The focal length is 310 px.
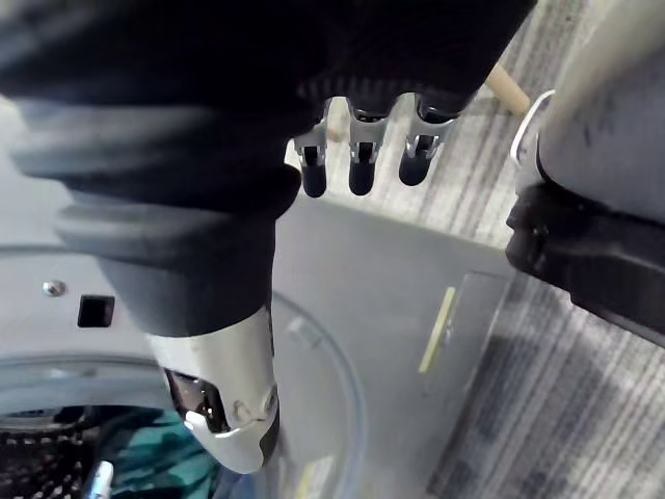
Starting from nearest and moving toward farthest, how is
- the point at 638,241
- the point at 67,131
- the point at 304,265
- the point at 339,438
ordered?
the point at 67,131 < the point at 638,241 < the point at 304,265 < the point at 339,438

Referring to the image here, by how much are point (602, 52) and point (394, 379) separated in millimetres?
277

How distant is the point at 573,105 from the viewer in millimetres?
87

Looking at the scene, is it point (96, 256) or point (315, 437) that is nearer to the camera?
point (96, 256)

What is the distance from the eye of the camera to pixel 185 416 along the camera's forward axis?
0.243 ft

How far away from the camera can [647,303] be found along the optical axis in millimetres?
84

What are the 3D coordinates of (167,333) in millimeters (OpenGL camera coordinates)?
(-31, -14, -61)

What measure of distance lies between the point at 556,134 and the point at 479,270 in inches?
10.24

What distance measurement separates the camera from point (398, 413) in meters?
0.319

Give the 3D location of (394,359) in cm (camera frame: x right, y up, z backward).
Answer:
(6.5, -8.9, -28.9)

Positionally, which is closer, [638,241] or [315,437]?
[638,241]

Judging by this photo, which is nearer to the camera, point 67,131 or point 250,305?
point 67,131

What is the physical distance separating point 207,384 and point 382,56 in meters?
0.073

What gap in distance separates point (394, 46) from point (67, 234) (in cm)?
6.2

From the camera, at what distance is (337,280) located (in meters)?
0.223

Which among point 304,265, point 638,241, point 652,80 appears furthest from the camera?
point 304,265

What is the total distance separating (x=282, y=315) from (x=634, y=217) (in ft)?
0.561

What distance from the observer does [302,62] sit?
47 mm

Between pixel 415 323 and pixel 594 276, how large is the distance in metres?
0.203

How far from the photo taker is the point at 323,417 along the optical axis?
25.7 centimetres

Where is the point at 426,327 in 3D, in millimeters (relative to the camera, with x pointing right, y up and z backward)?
(100, -64, -305)

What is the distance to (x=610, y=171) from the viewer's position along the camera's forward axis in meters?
0.082

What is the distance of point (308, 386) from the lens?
23.7 cm
